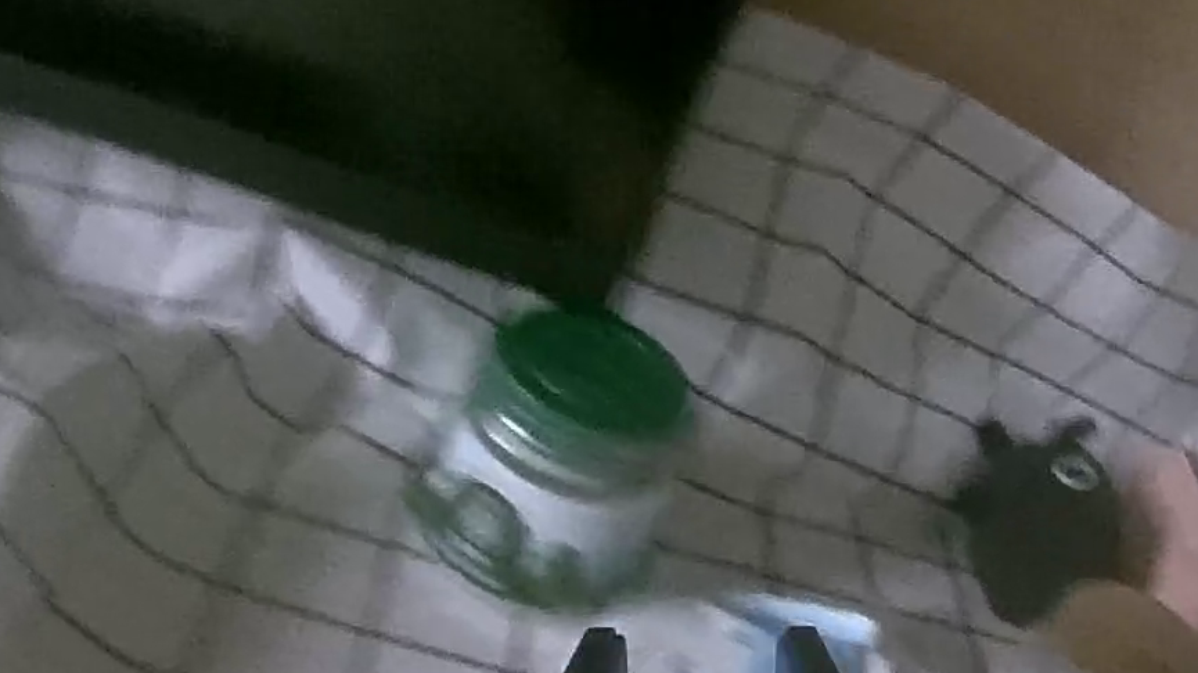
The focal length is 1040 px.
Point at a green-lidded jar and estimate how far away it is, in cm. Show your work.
Pixel: (543, 495)
Endpoints: (491, 590), (642, 331)
Size in pixels = sqrt((642 - 491)^2 + (590 - 331)^2) = 300 px
True size: about 9.2 cm
Depth = focal length * true size / size in pixels = 1040 * 9.2 / 300 = 31.9 cm
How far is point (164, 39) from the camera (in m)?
0.273
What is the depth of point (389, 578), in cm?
31.5
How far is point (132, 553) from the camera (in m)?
0.270
